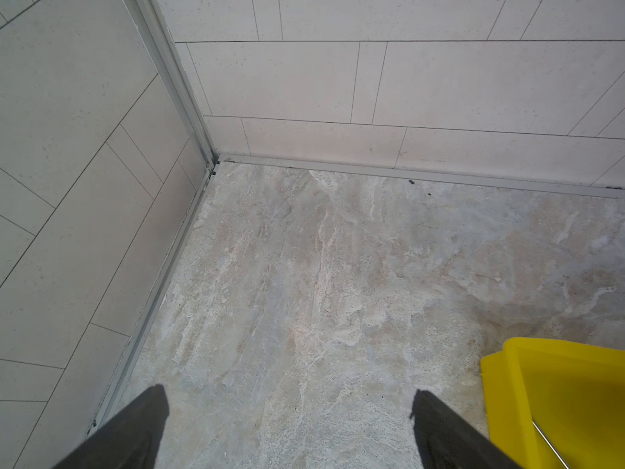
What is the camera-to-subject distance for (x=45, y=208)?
10.92 inches

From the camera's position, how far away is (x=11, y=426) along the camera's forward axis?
10.20 inches

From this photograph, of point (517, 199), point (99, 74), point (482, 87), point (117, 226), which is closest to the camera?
point (99, 74)

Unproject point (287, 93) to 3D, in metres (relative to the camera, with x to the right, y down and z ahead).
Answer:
(-0.045, -0.221, 0.451)

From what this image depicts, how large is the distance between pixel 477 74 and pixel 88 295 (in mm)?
607

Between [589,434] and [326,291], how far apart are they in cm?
33.2

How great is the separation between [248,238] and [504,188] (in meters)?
0.448

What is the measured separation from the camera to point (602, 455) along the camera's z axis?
308mm

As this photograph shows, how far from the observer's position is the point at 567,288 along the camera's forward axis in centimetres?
39.8

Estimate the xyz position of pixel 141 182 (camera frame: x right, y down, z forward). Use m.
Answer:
(-0.278, -0.078, 0.407)

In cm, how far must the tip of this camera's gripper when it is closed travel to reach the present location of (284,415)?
28.2

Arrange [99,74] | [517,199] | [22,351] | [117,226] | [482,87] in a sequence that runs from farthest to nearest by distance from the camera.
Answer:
[517,199], [482,87], [117,226], [99,74], [22,351]

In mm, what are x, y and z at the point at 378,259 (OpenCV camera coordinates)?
(102, 39, 424)

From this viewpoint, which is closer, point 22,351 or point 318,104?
point 22,351

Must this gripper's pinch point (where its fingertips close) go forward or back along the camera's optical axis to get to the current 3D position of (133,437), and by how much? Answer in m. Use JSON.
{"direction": "back", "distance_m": 0.029}

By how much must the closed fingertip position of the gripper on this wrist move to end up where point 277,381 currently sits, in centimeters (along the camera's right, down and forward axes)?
(-3.9, 12.9, 24.9)

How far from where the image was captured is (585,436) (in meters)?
0.315

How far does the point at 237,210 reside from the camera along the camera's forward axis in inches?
18.74

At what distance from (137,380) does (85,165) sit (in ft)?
0.912

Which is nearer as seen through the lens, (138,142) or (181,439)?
(181,439)

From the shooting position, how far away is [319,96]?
446mm

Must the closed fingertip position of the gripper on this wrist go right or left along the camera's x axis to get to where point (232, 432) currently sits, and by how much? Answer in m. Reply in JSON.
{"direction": "left", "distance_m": 0.093}

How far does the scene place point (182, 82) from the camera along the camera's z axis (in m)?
0.448

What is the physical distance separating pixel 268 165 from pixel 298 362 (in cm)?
34.8

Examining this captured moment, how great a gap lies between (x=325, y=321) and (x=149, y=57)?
458mm

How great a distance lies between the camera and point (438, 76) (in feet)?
1.307

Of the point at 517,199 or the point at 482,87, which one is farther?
the point at 517,199
